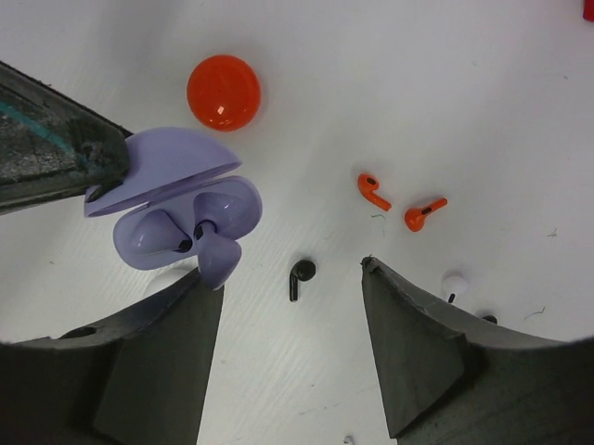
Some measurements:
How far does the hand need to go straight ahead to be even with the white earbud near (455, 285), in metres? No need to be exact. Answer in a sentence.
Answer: In the gripper's forward direction, the gap from the tips to the white earbud near (455, 285) measures 0.05 metres.
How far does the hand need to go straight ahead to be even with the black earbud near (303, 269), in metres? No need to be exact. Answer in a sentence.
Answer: In the gripper's forward direction, the gap from the tips to the black earbud near (303, 269) measures 0.06 metres.
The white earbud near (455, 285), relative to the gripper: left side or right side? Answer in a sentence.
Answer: With respect to the fingers, the white earbud near (455, 285) is located on the right.
